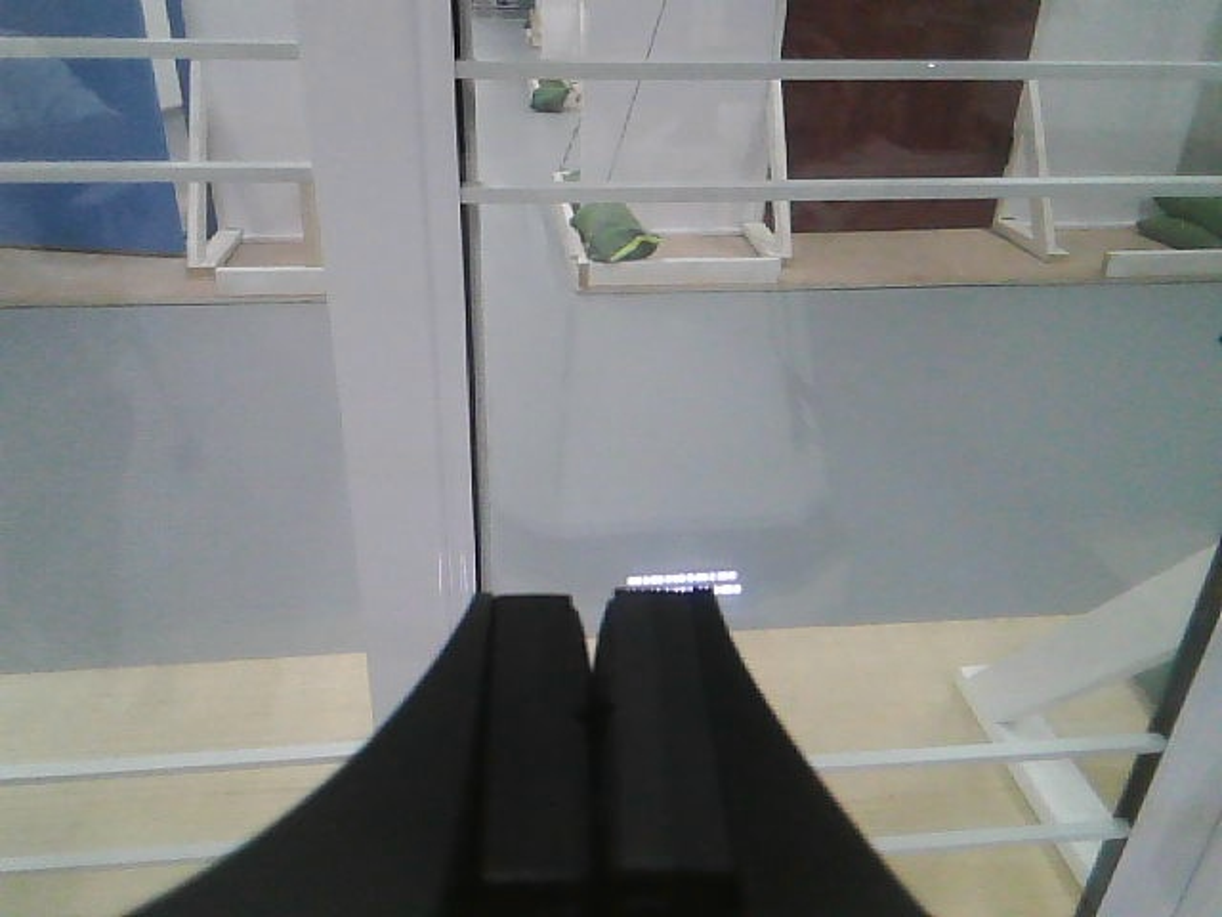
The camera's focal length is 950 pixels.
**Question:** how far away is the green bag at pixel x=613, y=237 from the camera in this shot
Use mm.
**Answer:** 548

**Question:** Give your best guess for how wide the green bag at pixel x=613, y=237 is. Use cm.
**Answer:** 4.5

